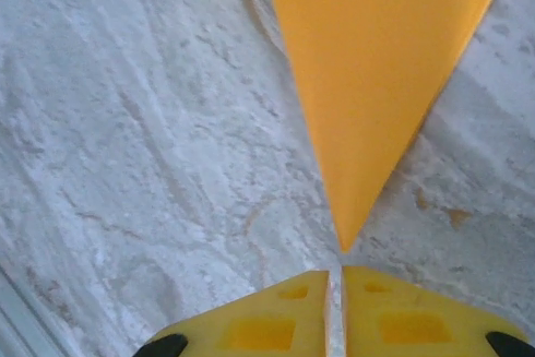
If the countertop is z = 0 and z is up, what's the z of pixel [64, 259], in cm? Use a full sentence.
Relative to the countertop, the height of pixel [64, 259] is 0.0 centimetres.
